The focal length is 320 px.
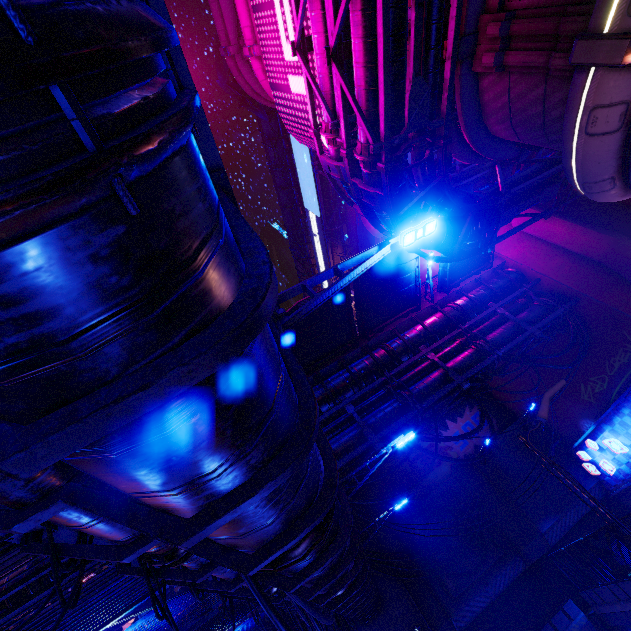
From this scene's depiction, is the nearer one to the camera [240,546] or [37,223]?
[37,223]

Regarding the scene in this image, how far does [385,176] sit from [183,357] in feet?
30.1

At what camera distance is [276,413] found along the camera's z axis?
103 inches

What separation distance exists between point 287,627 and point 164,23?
7.33 meters

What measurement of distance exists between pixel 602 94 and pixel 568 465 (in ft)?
78.8

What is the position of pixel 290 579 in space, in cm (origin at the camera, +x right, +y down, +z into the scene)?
(-37, 397, 480)

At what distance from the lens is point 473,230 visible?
13706 mm

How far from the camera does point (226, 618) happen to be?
11633mm

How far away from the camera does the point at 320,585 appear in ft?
19.3

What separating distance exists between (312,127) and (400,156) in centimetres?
440

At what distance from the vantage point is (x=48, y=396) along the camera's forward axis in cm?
137

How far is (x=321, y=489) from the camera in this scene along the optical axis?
12.4ft

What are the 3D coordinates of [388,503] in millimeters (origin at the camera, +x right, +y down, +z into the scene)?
(5489, 14117, 23983)

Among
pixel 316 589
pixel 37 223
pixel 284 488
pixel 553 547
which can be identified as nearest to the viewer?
pixel 37 223

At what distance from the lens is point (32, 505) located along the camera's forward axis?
267cm

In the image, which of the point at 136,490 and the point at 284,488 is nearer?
the point at 136,490

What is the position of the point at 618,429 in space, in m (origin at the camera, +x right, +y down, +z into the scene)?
(17.02, 6.40, 17.87)

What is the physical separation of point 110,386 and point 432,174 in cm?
1153

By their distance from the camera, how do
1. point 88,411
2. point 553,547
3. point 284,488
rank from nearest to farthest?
point 88,411, point 284,488, point 553,547

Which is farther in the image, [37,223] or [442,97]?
[442,97]

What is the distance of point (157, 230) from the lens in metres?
1.33

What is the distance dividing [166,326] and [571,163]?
1017 cm

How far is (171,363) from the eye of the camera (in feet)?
4.74
